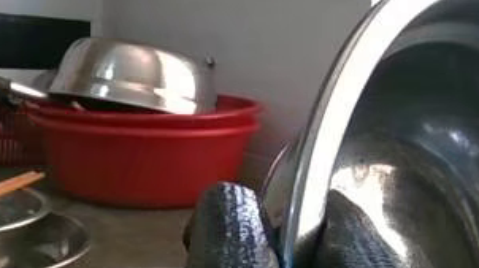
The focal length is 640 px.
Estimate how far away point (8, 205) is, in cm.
50.2
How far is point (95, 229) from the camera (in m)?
0.604
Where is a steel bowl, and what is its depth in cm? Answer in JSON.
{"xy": [99, 68], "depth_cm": 70.3}
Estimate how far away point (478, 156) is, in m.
0.179
